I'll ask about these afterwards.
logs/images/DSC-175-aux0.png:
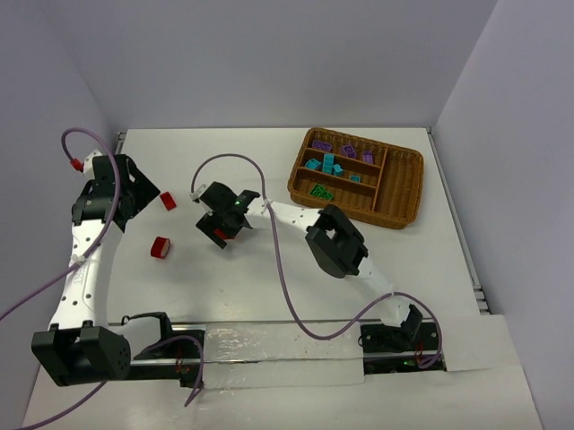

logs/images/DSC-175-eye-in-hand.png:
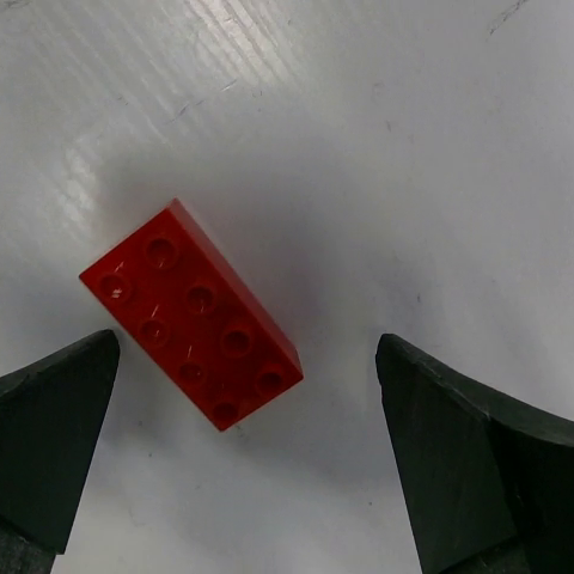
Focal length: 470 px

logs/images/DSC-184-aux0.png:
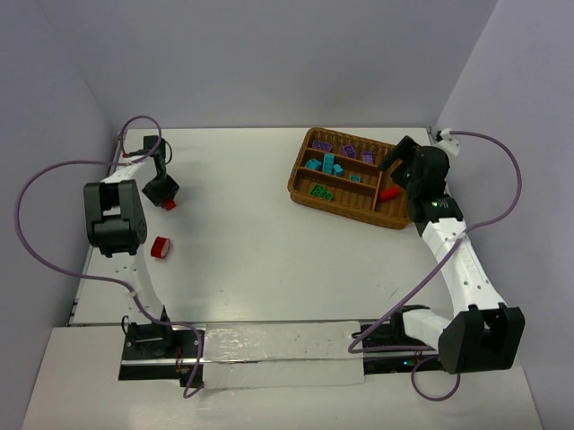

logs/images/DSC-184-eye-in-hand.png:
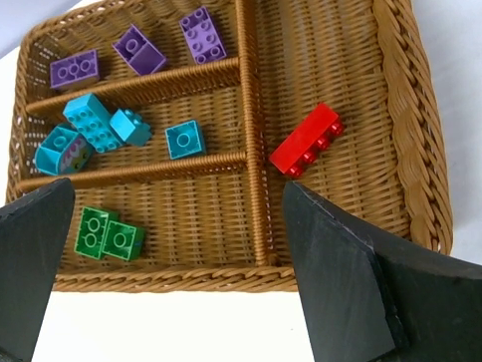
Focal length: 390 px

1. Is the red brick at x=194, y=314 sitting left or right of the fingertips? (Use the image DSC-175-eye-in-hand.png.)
Left
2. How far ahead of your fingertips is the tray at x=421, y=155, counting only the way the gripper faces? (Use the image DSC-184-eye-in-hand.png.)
~8.2 centimetres
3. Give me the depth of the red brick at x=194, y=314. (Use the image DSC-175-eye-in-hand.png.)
~12.8 centimetres
